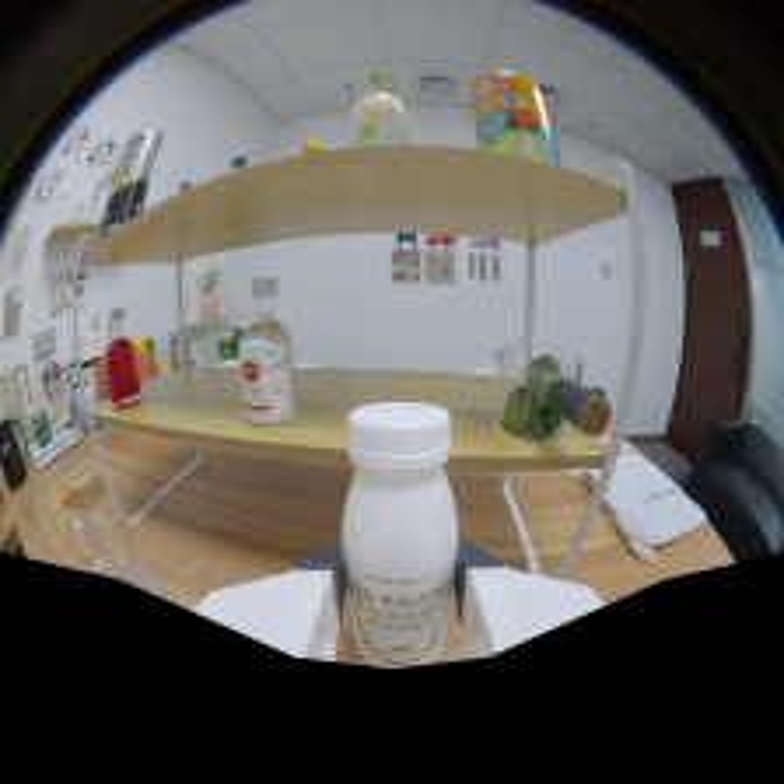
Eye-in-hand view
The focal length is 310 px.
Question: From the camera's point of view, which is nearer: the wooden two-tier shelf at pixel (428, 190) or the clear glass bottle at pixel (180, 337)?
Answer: wooden two-tier shelf

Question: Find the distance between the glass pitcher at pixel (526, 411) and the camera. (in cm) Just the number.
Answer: 17.4

